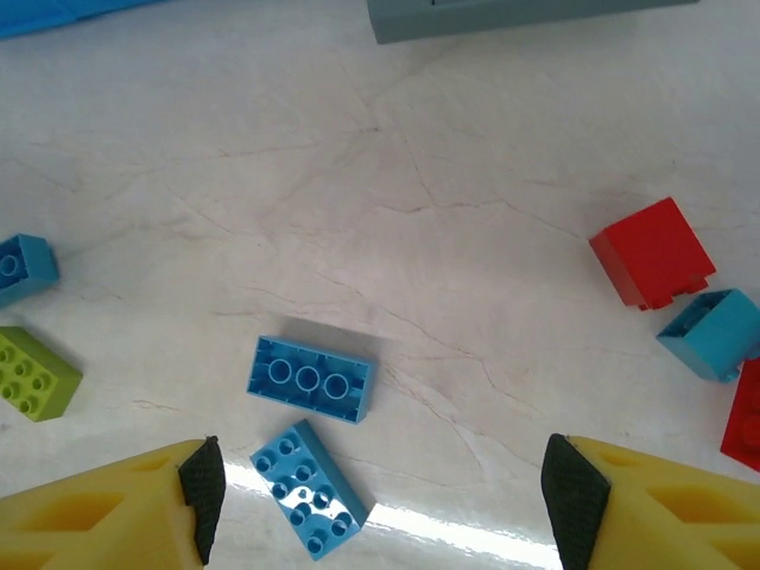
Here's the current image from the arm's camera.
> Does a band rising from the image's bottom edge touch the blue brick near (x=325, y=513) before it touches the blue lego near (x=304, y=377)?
yes
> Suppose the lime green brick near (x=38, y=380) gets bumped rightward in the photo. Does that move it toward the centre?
yes
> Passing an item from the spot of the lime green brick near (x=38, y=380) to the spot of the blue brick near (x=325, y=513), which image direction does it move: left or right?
right
